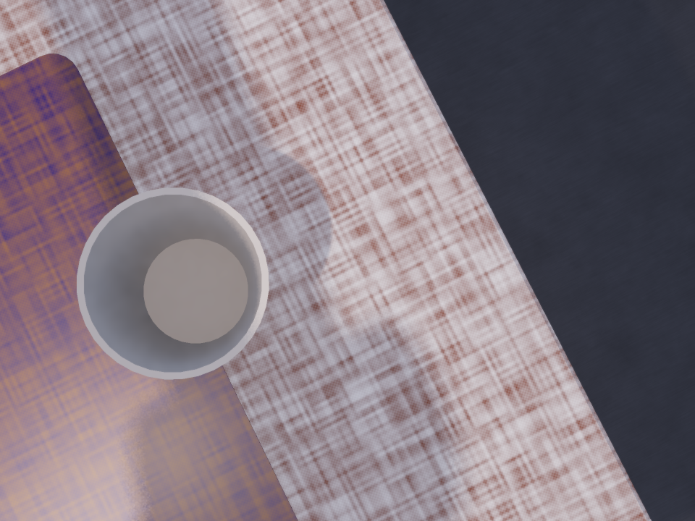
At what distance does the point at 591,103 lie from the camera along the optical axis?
155.6 centimetres

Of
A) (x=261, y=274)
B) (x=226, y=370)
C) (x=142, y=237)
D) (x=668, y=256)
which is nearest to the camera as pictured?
(x=261, y=274)

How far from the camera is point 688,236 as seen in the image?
1.546 metres

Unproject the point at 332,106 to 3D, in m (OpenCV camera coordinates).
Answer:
(-0.007, -0.077, 0.647)

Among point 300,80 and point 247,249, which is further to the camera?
point 300,80

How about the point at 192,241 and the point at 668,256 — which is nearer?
the point at 192,241

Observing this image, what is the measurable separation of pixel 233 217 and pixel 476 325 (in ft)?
0.495

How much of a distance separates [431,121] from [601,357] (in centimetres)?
94.6

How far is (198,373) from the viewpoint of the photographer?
0.549m

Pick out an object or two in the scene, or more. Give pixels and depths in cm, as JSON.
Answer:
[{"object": "cup", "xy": [172, 283], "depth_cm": 63.6}]

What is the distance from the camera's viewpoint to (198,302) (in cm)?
63.5

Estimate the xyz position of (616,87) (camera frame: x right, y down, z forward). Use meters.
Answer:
(0.323, -0.208, 1.558)

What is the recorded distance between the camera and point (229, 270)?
636 millimetres

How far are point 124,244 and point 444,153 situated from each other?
0.548ft

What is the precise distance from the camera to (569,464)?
0.636 m

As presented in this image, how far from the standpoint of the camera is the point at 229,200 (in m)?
0.644

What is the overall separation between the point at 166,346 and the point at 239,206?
8.1 cm

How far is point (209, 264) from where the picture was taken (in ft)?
2.088
